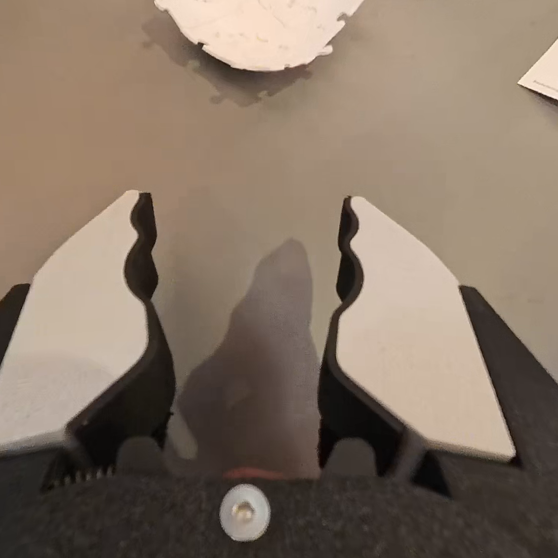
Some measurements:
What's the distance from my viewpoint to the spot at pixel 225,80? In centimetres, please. I'd estimate 19 centimetres.
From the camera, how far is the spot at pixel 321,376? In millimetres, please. Estimated at 82 millimetres.
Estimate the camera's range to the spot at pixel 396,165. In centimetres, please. I'd estimate 19 centimetres.
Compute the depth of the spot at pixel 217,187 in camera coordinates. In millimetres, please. About 177 millimetres.
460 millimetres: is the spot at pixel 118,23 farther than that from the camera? No.
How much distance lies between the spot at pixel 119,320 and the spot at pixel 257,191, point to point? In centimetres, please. Roughly 11 centimetres in a straight line.
